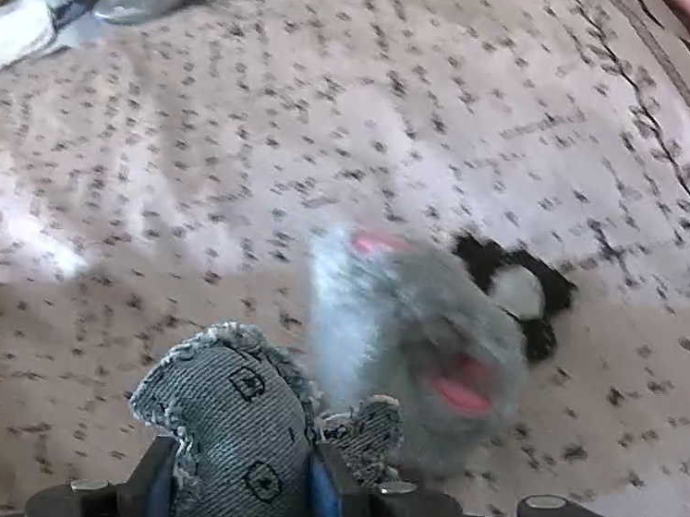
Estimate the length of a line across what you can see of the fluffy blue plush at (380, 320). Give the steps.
Real size ≈ 9.9 cm
Edges: (313, 258), (495, 427)
Size in the image = sqrt((495 - 313)^2 + (427 - 258)^2) = 248 px
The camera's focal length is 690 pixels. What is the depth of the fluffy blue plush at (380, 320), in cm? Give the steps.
Distance from the camera = focal length * real size / size in the image = 690 * 9.9 / 248 = 27.5 cm
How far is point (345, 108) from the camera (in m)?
0.450
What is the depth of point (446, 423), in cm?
25.5
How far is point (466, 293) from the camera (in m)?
0.250
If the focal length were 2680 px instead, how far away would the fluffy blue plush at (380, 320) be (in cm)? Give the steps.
Distance from the camera = focal length * real size / size in the image = 2680 * 9.9 / 248 = 107.0 cm
